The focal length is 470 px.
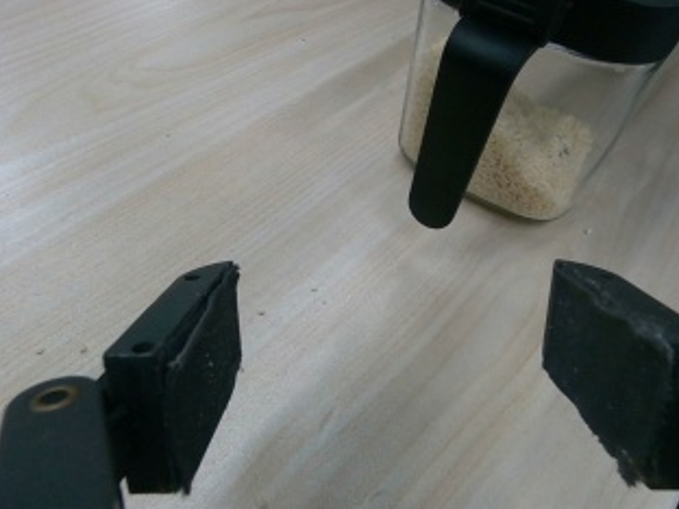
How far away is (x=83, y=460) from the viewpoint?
55 millimetres

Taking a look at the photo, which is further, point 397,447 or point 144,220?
point 144,220

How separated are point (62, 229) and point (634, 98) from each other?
18.6 centimetres

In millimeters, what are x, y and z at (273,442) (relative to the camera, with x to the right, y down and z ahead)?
(-17, 50, 125)

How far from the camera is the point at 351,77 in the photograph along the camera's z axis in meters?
0.23

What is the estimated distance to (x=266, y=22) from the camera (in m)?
0.25

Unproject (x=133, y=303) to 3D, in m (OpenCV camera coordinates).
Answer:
(-0.064, 0.015, 0.149)

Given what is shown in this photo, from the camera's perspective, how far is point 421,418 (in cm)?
13.0

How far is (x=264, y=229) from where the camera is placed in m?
0.17

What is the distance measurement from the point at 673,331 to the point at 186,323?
0.07m

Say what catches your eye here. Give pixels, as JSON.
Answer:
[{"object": "glass jar", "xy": [527, 127]}]

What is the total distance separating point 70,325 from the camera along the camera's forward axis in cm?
14.3

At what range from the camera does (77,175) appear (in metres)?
0.18

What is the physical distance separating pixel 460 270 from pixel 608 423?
86mm

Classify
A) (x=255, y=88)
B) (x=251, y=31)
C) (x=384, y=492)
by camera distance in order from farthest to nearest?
(x=251, y=31), (x=255, y=88), (x=384, y=492)

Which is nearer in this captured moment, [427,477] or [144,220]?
[427,477]

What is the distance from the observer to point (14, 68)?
218mm

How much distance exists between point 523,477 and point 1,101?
0.794ft
